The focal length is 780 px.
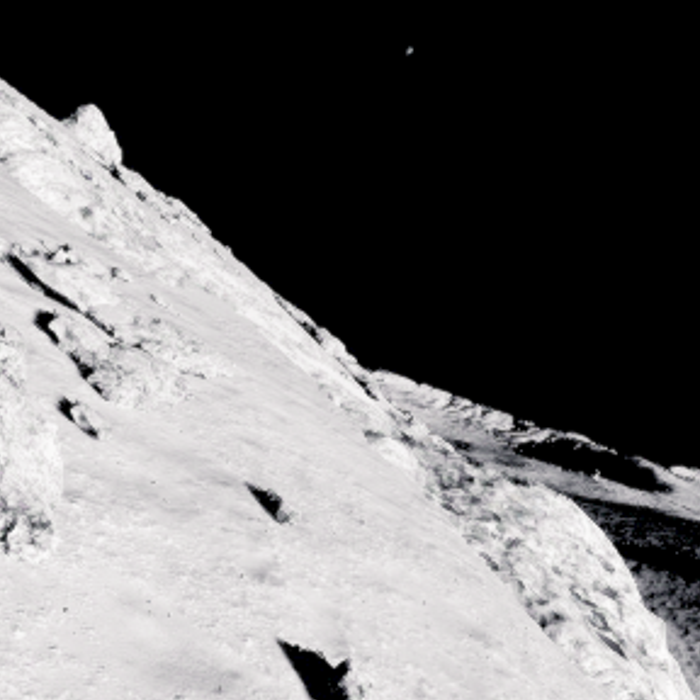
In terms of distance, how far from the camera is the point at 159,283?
18279mm

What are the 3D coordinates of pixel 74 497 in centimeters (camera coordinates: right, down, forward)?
(-270, 145, 728)

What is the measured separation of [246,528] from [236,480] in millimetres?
1327

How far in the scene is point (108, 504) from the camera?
7.58 metres

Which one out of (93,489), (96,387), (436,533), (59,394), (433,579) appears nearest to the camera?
(93,489)

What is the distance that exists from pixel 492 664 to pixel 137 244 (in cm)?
1375

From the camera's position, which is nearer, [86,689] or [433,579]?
[86,689]

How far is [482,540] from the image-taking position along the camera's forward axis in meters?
16.6

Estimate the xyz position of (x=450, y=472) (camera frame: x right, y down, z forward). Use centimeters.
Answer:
(246, 315, 1930)

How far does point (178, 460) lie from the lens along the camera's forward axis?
974 centimetres

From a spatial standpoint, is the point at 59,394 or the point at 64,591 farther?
the point at 59,394

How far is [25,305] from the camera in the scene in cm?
1130

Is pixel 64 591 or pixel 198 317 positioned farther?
pixel 198 317

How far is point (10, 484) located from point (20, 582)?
3.50ft

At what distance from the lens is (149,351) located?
12458 mm

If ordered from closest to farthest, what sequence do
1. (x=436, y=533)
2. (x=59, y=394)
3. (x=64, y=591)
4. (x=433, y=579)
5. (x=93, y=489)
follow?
1. (x=64, y=591)
2. (x=93, y=489)
3. (x=59, y=394)
4. (x=433, y=579)
5. (x=436, y=533)

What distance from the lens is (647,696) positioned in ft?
48.8

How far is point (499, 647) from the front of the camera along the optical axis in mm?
11114

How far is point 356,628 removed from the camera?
863 centimetres

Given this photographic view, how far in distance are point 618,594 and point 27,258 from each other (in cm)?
1497

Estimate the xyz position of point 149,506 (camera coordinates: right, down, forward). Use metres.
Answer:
(-2.17, 1.72, 8.10)

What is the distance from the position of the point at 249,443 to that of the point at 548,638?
22.1ft

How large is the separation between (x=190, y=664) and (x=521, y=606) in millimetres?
10065
